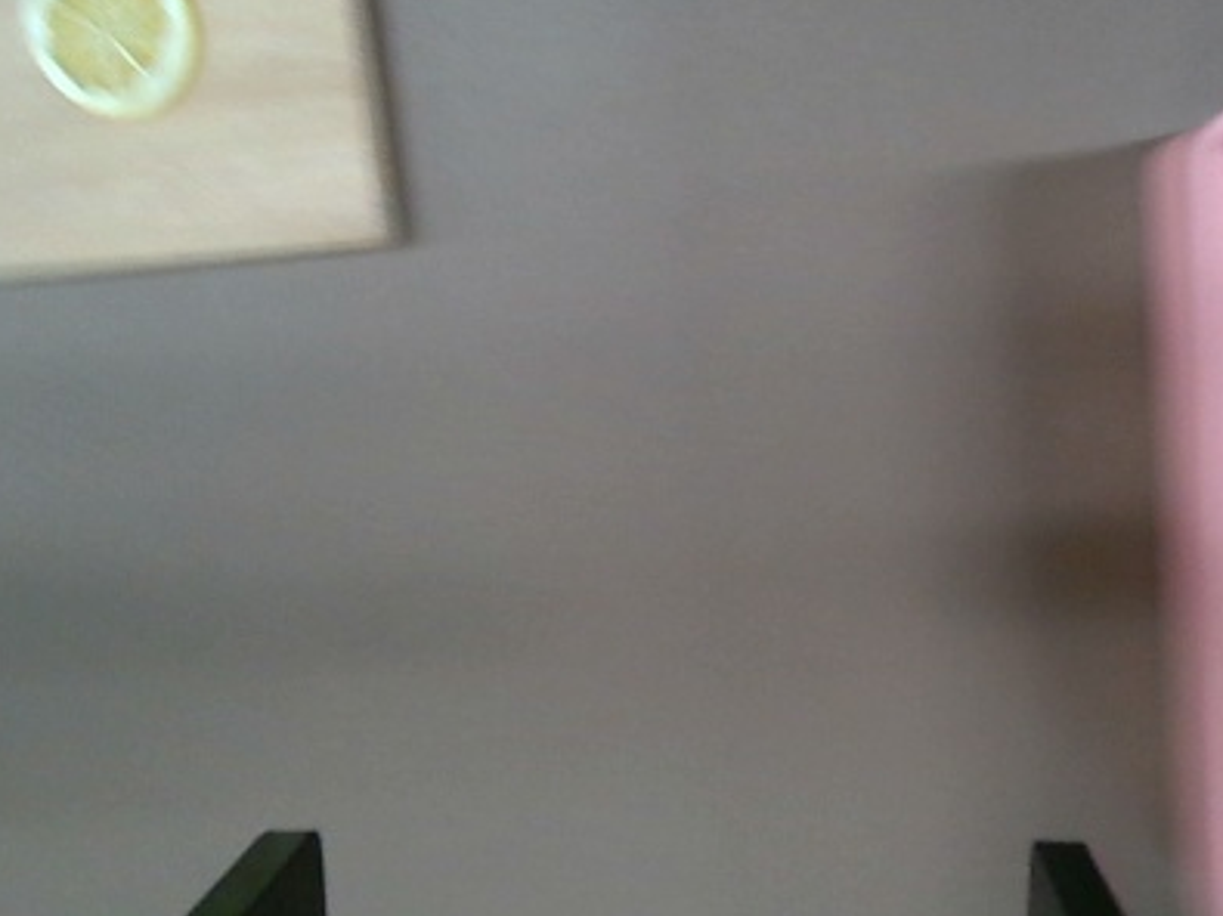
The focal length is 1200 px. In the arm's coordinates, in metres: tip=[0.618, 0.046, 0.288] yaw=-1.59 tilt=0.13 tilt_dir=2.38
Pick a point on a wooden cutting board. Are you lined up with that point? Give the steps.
Wooden cutting board: pixel (10, 184)
Spot straight below the gripper: (797, 423)
Error right in the picture: about -0.287 m
Error up in the picture: about 0.093 m
Picture right, in the arm's axes = (cos(yaw), sin(yaw)) = (cos(-1.59), sin(-1.59)) = (-0.019, -1.000)
Picture up, in the arm's axes = (-sin(yaw), cos(yaw)) = (1.000, -0.019)
Move = error right * picture right + error up * picture up = -0.287 * (-0.019, -1.000) + 0.093 * (1.000, -0.019) = (0.098, 0.285) m
Target = tip + move = (0.618, 0.046) + (0.098, 0.285) = (0.716, 0.331) m
Length of the move = sqrt(0.098^2 + 0.285^2) = 0.301 m
Lined up (within 0.02 m)? 0.301 >= 0.02, so no
